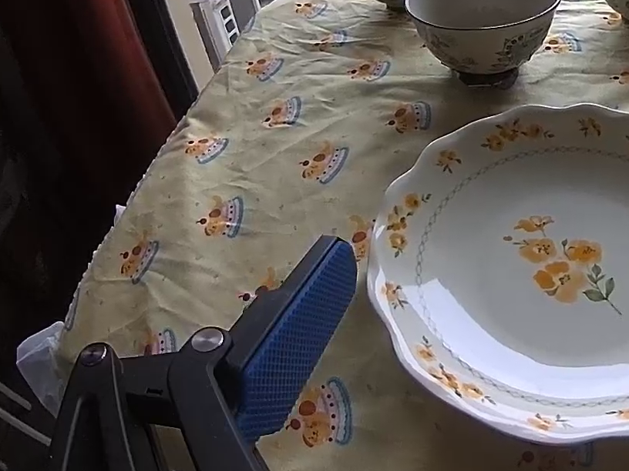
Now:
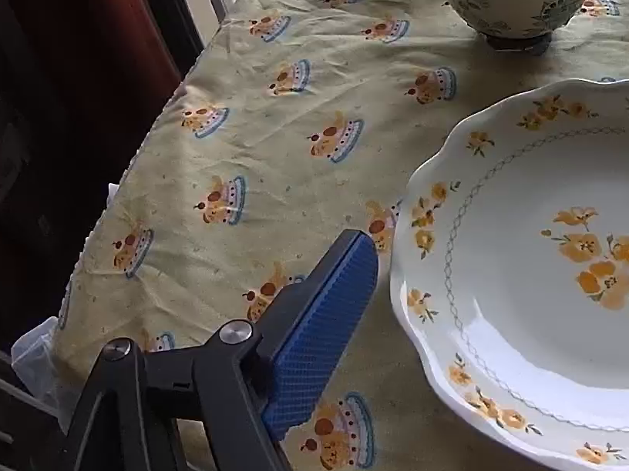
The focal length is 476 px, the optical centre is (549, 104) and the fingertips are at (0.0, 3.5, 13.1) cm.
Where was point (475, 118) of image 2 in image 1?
[444, 139]
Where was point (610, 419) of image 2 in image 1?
[562, 394]
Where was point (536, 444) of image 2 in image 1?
[491, 412]
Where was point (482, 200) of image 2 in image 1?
[451, 210]
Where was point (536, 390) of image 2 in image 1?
[494, 367]
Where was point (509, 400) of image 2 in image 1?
[469, 375]
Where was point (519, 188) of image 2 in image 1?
[484, 201]
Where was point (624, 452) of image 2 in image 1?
[571, 422]
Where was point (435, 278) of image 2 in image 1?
[407, 274]
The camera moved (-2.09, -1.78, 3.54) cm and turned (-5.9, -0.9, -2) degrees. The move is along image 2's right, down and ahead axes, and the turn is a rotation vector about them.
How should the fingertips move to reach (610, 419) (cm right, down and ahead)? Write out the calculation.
Same point in image 1: (562, 394)
Lens distortion: too large to triangulate
Estimated depth ~ 16.6 cm
Right of the camera ~ 2.5 cm
Down from the camera ~ 13.2 cm
From the fingertips = (right, down, depth) - fingertips = (2.5, 13.2, 16.6) - (0.0, 3.5, 13.1) = (2.5, 9.7, 3.5) cm
Between the fingers? no
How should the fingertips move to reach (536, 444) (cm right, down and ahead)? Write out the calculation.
Same point in image 1: (491, 412)
Lens distortion: too large to triangulate
Estimated depth ~ 14.5 cm
Right of the camera ~ -0.5 cm
Down from the camera ~ 12.8 cm
From the fingertips = (right, down, depth) - fingertips = (-0.5, 12.8, 14.5) - (0.0, 3.5, 13.1) = (-0.5, 9.3, 1.4) cm
Between the fingers? no
